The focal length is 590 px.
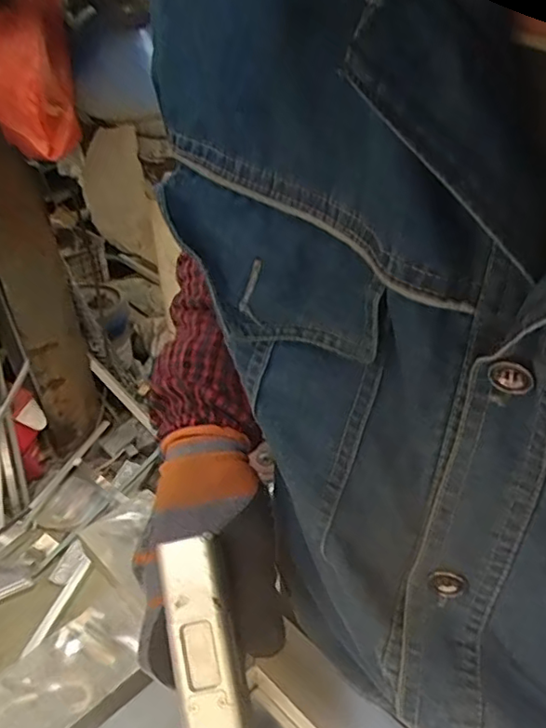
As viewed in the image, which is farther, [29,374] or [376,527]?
[29,374]

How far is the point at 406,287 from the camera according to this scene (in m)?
0.225

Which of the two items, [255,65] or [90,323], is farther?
[90,323]

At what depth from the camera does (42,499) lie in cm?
168.9

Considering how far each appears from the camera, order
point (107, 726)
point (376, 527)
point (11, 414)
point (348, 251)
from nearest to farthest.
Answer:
point (348, 251), point (376, 527), point (107, 726), point (11, 414)

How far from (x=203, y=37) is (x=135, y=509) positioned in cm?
56.6

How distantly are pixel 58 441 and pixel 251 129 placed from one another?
1.660 m

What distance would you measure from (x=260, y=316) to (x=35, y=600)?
146.6 cm

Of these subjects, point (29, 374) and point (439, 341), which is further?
point (29, 374)

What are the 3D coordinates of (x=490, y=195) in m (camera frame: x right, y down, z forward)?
(0.068, -0.052, 0.186)

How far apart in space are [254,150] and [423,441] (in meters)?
0.151

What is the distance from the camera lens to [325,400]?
28.9cm

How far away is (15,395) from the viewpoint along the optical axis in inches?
65.76

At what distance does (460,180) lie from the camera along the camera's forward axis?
18.6 centimetres

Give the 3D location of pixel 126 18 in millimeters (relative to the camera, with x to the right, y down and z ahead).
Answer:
(-300, -706, 1227)

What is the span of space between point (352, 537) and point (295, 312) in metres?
0.115

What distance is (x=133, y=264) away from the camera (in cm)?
254.2

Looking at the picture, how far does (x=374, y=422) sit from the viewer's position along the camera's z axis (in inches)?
11.02

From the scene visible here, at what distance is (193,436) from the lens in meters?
0.412

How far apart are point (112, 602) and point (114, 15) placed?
3.808ft

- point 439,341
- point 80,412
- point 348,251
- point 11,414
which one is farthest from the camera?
point 80,412

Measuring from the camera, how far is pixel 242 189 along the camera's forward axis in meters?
0.277

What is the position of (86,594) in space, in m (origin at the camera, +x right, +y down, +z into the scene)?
(-0.472, 0.585, 1.482)
